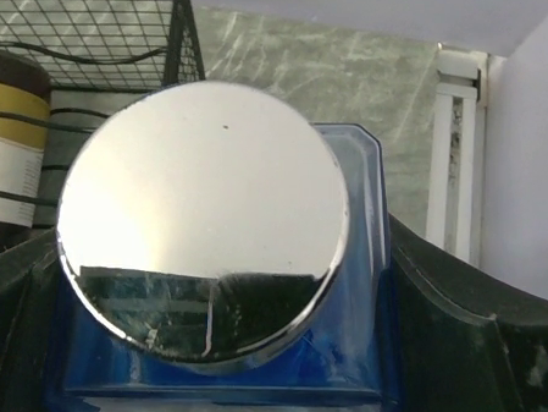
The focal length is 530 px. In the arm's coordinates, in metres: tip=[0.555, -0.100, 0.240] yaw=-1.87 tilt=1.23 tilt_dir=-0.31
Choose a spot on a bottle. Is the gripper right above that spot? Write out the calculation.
Bottle: pixel (225, 327)
Spot straight below the gripper: (238, 204)
Offset right in the image ≈ 0.000 m
Offset up in the image ≈ -0.034 m
Image right, in the arm's axes = (cos(yaw), sin(yaw)) = (cos(-1.87), sin(-1.87)) = (-0.295, -0.956)
Image up, in the arm's axes = (-sin(yaw), cos(yaw)) = (0.956, -0.295)
Move = offset right * image right + offset up * image up = 0.000 * (-0.295, -0.956) + (-0.034) * (0.956, -0.295) = (-0.033, 0.010) m
Goal = tip + move = (0.555, -0.100) + (-0.033, 0.010) = (0.522, -0.090) m
Length of the move = sqrt((-0.033)^2 + 0.010^2) = 0.034 m
Lined up (within 0.02 m)? 0.034 >= 0.02, so no
